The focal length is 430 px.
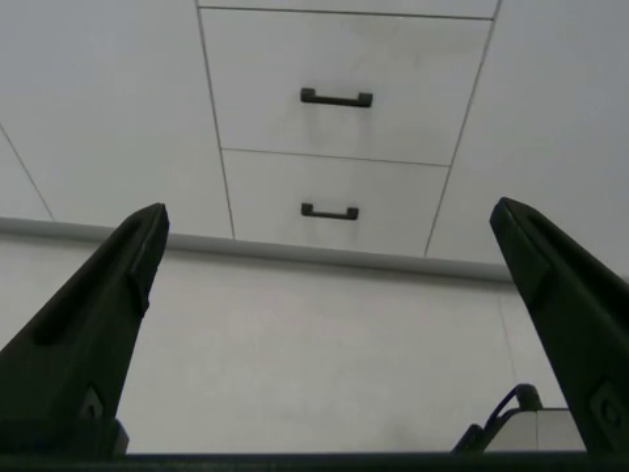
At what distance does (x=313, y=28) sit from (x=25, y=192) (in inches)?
25.93

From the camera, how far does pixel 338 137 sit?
660 mm

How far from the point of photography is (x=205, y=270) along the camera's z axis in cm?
90.4

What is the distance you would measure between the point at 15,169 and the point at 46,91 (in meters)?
0.216

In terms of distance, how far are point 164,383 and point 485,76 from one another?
27.34 inches

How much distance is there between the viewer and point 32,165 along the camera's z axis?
782 millimetres

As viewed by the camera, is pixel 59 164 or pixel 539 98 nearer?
pixel 539 98

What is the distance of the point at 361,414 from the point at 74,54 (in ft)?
2.345

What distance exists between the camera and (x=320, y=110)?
25.00 inches

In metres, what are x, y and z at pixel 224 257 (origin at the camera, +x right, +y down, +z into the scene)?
(-0.197, 0.048, 0.930)

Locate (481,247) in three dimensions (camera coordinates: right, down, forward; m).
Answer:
(0.299, 0.021, 0.780)

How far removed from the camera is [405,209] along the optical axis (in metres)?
0.740

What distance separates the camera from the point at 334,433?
2.261 feet

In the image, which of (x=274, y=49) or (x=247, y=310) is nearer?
(x=274, y=49)

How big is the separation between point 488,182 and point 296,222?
0.329 m

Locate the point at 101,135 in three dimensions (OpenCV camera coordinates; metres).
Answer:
(-0.360, -0.169, 0.713)

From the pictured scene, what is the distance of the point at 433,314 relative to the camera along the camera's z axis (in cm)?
84.4

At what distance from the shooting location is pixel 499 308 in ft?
2.815

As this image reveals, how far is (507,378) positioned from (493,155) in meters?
0.395

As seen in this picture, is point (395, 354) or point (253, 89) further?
point (395, 354)

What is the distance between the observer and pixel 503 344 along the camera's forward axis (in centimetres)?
80.5
